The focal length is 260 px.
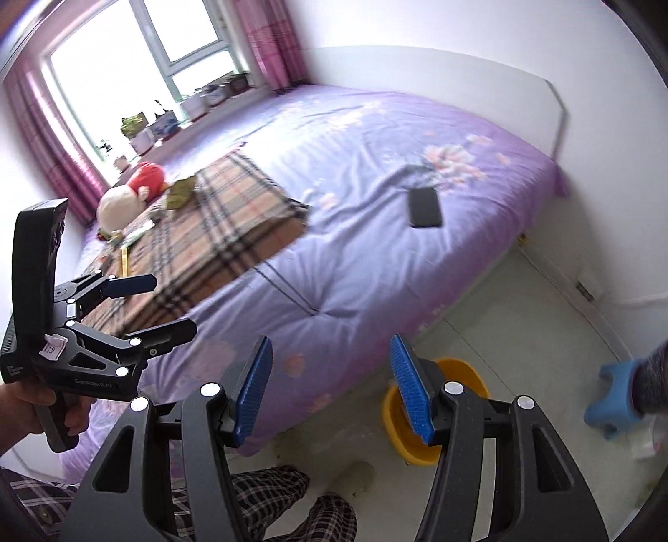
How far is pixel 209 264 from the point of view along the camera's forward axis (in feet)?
0.88

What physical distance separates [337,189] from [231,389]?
27.99 inches

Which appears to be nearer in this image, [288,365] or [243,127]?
[288,365]

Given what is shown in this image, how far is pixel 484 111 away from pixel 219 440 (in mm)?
1137

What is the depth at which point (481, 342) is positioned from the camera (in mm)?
816

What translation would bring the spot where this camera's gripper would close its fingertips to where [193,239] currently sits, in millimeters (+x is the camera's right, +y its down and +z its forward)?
(-192, -85, 182)

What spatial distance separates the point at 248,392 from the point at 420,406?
65 mm

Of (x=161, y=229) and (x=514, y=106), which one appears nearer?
(x=161, y=229)

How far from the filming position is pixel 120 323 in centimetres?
25.4

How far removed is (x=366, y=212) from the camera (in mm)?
628

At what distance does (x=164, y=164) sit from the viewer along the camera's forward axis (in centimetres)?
144.5

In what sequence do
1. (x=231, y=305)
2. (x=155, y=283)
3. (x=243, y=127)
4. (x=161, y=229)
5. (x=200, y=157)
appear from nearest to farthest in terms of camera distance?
(x=155, y=283) → (x=161, y=229) → (x=231, y=305) → (x=200, y=157) → (x=243, y=127)

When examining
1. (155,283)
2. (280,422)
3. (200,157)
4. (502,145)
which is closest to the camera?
(155,283)

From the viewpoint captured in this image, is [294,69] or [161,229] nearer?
[161,229]

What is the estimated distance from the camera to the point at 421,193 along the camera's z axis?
0.63 m

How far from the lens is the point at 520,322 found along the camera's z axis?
31.74 inches

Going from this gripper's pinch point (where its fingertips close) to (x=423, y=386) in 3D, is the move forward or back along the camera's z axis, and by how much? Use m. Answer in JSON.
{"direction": "back", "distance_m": 0.044}

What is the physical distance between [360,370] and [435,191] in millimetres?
488

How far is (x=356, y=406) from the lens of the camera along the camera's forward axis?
800mm

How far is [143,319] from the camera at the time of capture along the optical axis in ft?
0.84

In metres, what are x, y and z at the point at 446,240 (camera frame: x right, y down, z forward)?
(0.242, -0.073, 0.512)

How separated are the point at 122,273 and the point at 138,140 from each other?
1747 mm

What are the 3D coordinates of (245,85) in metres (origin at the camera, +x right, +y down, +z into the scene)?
(-0.684, -1.470, 1.509)

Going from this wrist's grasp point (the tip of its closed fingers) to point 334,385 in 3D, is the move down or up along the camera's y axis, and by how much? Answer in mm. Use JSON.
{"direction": "down", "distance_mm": 179}

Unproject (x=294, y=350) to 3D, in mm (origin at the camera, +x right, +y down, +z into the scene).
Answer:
(-71, 141, 458)

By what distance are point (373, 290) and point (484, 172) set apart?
1.626 feet

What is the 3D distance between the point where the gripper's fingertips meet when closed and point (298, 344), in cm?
35.6
